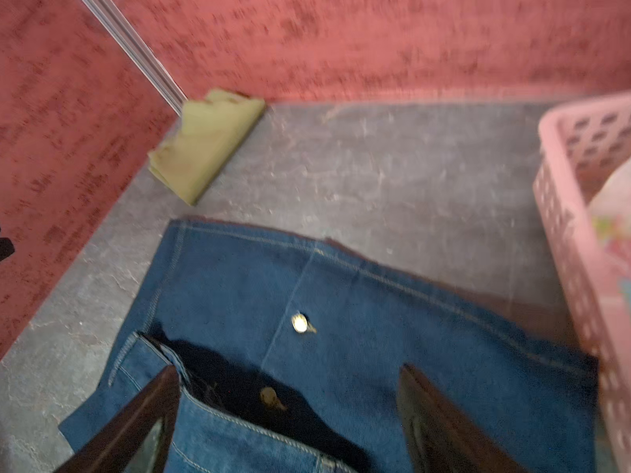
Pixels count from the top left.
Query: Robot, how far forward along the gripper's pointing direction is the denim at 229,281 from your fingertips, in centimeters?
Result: 22.9 cm.
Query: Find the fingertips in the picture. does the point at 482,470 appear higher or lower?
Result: Lower.
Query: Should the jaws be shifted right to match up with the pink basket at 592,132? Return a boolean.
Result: True
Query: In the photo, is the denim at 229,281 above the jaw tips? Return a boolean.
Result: True.
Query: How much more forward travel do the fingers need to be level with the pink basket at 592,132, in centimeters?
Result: 15.2 cm.
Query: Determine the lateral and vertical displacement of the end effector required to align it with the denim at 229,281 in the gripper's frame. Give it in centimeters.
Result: 7.6 cm left; 12.8 cm down.
